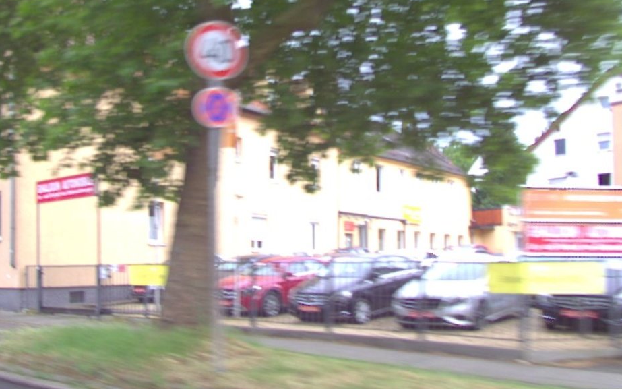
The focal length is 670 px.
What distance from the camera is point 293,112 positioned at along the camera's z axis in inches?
366

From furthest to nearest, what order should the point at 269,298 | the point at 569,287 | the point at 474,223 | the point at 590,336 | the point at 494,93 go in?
the point at 474,223, the point at 269,298, the point at 590,336, the point at 569,287, the point at 494,93

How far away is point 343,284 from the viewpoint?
1327 cm

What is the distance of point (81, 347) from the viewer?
8404 millimetres

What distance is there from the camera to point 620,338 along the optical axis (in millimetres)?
11441

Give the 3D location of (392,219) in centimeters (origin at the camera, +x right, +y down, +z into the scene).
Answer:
(463, 143, 3928)

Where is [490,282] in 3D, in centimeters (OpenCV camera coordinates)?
(299, 146, 1155)

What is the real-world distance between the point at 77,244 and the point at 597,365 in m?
16.7

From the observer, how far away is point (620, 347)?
11.4 m

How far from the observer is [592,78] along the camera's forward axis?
348 inches

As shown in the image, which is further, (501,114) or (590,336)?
(590,336)

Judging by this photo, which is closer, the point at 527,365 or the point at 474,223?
the point at 527,365

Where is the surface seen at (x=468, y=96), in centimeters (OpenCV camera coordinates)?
(249, -150, 1120)

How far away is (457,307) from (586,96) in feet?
17.6

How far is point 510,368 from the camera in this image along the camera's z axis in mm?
10517

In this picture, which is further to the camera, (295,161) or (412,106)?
(295,161)

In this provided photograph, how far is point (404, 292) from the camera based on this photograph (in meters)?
14.2

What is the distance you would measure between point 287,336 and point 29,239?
426 inches

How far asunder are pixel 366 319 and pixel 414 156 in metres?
5.62

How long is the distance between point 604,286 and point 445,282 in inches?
98.1

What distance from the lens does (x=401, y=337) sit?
13.1 metres

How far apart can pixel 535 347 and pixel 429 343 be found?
173 centimetres

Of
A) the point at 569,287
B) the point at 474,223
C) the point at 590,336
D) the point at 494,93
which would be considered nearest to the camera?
the point at 494,93
